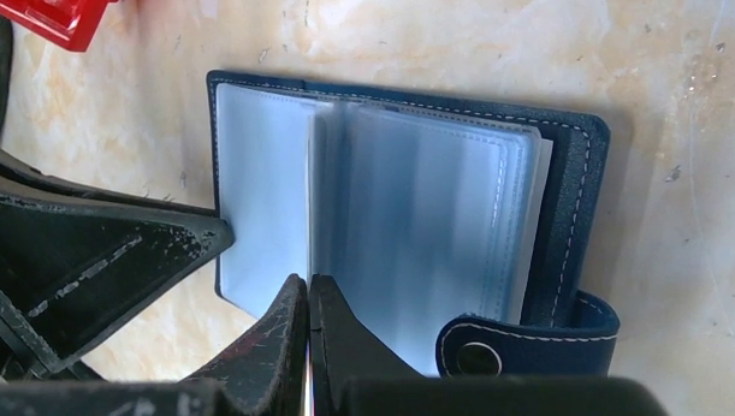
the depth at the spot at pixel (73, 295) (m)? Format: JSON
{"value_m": 0.185}

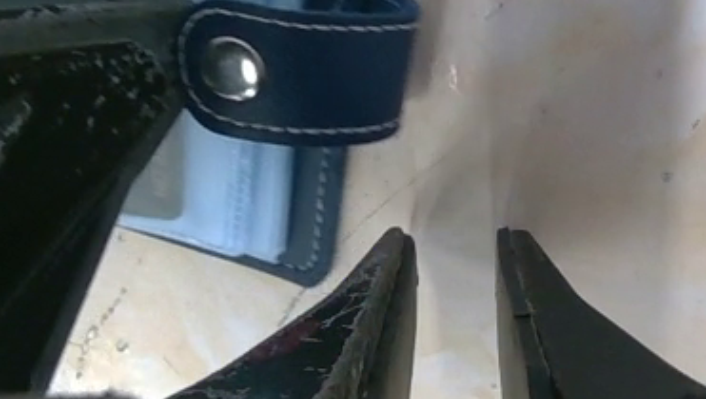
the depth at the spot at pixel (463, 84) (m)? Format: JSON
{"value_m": 0.142}

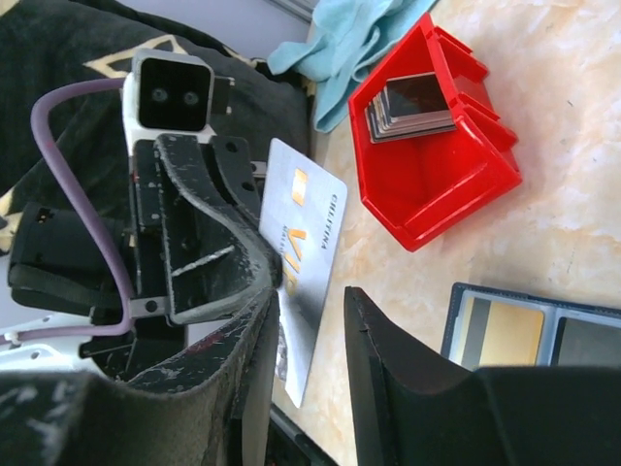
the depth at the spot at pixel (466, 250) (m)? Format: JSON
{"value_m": 0.364}

